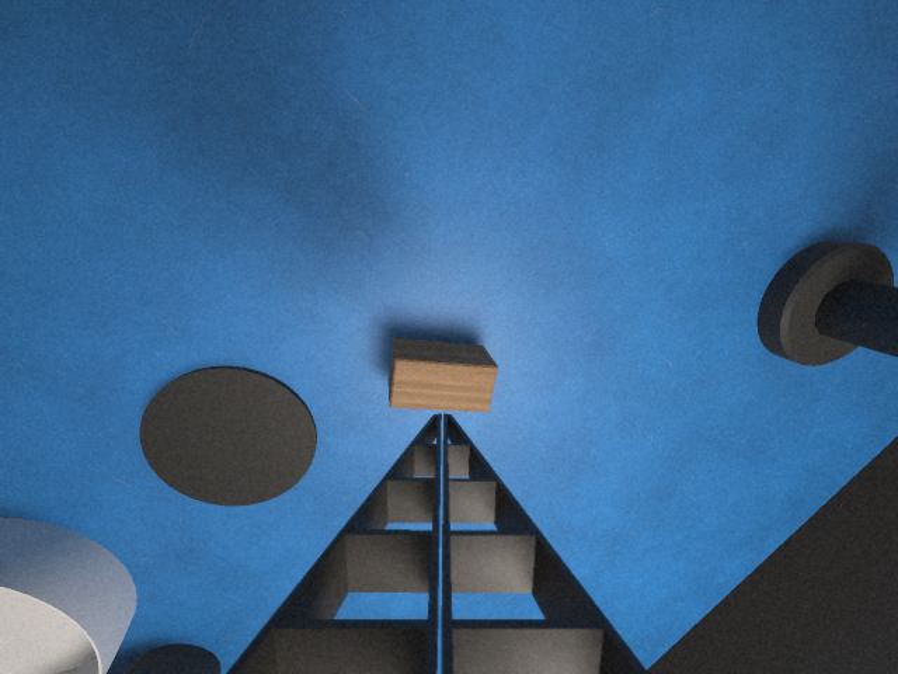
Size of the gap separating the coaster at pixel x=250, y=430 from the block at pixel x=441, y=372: 5 centimetres
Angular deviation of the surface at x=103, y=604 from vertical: 4°
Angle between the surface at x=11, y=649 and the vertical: 90°
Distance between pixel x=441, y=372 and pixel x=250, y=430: 13 centimetres
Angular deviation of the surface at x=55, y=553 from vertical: 6°
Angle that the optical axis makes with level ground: 68°
